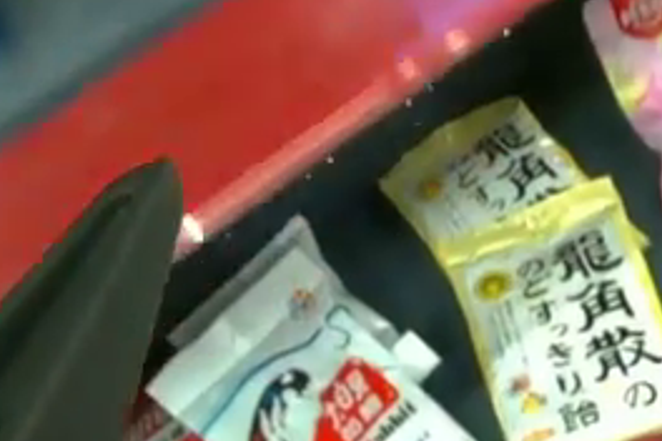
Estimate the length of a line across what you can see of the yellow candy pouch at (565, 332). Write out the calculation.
True span ≈ 12.3 cm
Edge pixels: (479, 363), (657, 300)
Apparent span = √((657 - 479)² + (363 - 300)²) = 189 px
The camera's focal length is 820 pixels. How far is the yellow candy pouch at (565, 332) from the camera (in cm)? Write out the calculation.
Depth = focal length × true span / apparent span = 820 × 12.3 / 189 = 53.4 cm
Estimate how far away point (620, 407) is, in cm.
50.2
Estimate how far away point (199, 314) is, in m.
0.64
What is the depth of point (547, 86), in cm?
68.1
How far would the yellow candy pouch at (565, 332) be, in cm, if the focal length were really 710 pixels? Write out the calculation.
Depth = focal length × true span / apparent span = 710 × 12.3 / 189 = 46.2 cm
